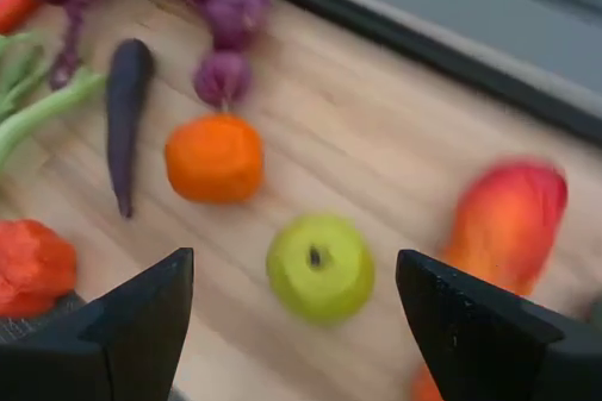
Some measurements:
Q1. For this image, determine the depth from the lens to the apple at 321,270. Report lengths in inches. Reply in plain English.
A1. The camera sees the apple at 321,270 at a depth of 9 inches.

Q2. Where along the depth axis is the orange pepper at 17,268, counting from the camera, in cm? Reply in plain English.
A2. The depth of the orange pepper at 17,268 is 28 centimeters.

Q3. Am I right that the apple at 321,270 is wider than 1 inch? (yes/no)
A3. Yes

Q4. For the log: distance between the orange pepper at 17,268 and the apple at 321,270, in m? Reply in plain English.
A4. The real-world distance between the orange pepper at 17,268 and the apple at 321,270 is approximately 0.22 meters.

